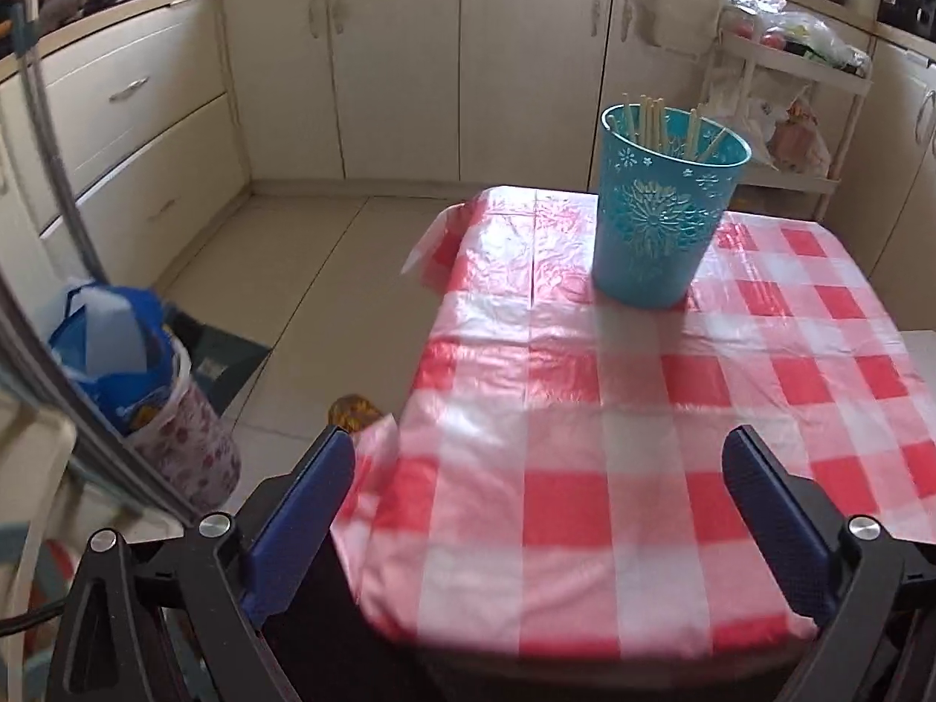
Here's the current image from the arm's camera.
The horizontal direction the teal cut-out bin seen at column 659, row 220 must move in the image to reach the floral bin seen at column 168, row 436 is left.
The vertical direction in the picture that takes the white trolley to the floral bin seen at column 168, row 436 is down.
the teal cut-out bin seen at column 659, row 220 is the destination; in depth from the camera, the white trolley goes closer
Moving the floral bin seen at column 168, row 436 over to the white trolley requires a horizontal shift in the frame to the right.
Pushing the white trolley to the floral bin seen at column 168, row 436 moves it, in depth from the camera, closer
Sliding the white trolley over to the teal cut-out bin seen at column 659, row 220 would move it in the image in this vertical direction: down.
